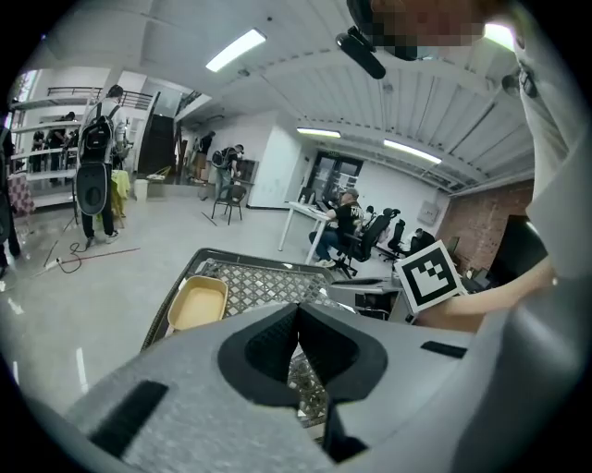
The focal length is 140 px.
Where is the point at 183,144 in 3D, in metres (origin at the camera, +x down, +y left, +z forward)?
(-3.145, 3.876, 3.540)

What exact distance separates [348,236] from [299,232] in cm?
166.9

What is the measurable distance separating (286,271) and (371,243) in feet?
4.964

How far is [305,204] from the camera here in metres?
2.082

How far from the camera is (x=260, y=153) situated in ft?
10.960

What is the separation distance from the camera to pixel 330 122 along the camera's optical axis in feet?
9.632

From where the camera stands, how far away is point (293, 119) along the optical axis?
3.412 meters

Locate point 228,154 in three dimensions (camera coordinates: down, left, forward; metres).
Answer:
(-1.965, 1.626, 2.938)

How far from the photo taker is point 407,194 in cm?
356.2

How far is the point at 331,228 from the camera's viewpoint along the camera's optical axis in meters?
1.971

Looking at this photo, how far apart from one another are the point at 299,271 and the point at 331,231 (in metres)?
1.373

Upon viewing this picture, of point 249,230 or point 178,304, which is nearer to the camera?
point 178,304

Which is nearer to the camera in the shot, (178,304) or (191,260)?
(178,304)

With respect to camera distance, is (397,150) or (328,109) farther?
(397,150)

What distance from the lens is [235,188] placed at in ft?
8.184

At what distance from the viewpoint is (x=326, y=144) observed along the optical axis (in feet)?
13.939

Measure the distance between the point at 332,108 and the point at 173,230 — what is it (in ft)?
12.198

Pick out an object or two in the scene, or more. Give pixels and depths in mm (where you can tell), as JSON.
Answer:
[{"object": "hall", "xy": [97, 176]}, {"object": "yellow tray", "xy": [196, 304], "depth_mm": 300}]
